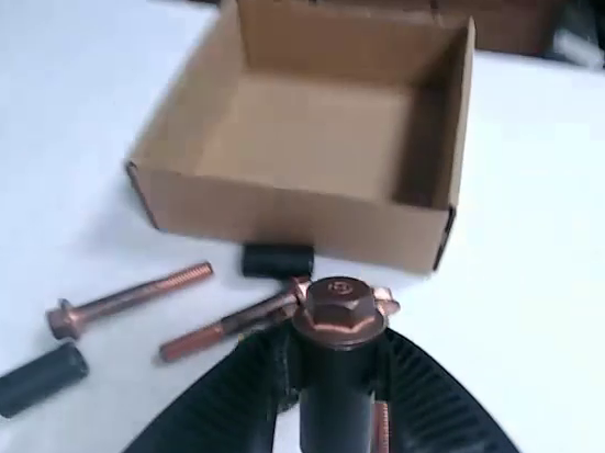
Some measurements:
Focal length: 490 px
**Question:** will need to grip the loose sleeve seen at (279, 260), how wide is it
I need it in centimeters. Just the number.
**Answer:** 1.8

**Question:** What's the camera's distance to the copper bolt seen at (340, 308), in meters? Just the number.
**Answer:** 0.113

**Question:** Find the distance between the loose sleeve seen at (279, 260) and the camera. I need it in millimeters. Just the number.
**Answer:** 241

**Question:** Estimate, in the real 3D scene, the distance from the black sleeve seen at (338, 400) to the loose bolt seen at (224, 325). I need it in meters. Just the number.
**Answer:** 0.121

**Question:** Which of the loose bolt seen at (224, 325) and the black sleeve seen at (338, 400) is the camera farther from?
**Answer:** loose bolt

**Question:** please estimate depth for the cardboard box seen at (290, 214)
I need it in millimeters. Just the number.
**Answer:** 234

